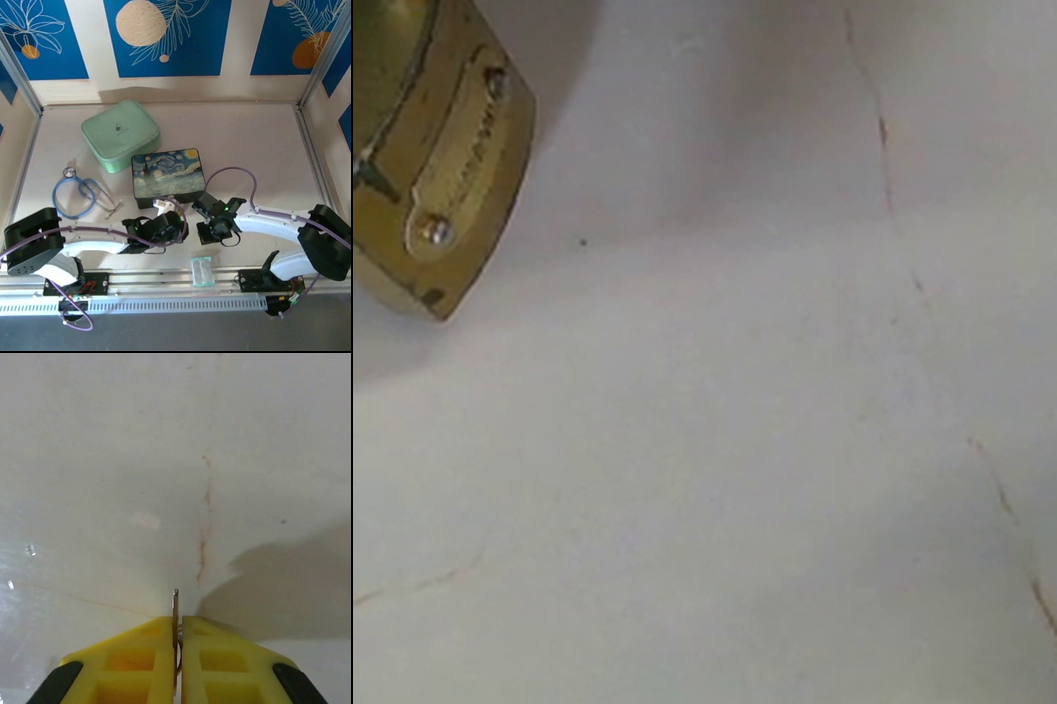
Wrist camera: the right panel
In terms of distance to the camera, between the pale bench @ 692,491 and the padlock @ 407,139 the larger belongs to the pale bench.
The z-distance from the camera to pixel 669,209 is 5.8 inches.
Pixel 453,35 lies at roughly 4.4 inches from the camera.
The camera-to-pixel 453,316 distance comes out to 5.2 inches.
